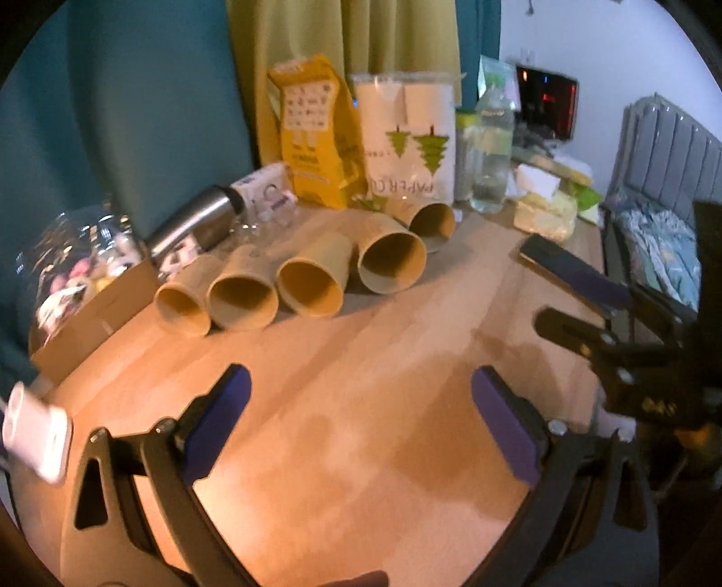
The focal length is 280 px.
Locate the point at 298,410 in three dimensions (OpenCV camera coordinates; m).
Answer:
(-0.051, 0.097, 0.214)

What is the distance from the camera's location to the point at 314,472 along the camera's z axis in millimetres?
175

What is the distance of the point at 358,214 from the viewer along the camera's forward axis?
442 millimetres

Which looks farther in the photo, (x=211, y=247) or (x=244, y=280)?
(x=211, y=247)

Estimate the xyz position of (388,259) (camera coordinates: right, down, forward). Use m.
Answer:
(0.035, -0.042, 0.333)

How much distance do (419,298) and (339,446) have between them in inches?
6.93

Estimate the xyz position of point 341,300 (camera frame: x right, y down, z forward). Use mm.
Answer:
(-17, 6, 272)

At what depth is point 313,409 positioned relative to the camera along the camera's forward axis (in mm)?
215

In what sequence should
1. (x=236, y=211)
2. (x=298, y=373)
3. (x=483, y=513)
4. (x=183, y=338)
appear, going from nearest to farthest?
1. (x=483, y=513)
2. (x=298, y=373)
3. (x=183, y=338)
4. (x=236, y=211)

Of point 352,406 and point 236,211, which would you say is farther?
point 236,211

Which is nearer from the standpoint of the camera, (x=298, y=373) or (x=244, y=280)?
(x=298, y=373)

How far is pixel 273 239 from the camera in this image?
399 millimetres

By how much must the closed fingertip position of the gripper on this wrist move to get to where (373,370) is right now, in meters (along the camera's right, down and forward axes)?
(0.013, 0.032, 0.110)

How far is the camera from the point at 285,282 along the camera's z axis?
276 mm

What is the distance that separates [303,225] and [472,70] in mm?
1029

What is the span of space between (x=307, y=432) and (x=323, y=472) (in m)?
0.04

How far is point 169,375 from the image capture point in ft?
0.78

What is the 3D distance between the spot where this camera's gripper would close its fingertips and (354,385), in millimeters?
108

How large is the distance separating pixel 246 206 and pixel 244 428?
0.35 metres

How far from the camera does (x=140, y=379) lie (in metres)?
0.23

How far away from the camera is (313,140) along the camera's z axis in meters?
0.39

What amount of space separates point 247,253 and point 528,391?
31.6 centimetres

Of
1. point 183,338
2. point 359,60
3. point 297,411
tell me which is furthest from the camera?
point 359,60

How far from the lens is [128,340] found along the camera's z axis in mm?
270

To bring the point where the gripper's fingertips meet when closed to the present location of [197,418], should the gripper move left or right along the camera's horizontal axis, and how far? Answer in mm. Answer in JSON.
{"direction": "left", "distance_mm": 52}

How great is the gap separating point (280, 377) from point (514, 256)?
32.9cm

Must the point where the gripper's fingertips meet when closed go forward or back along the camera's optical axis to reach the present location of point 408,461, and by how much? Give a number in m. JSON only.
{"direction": "forward", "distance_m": 0.048}
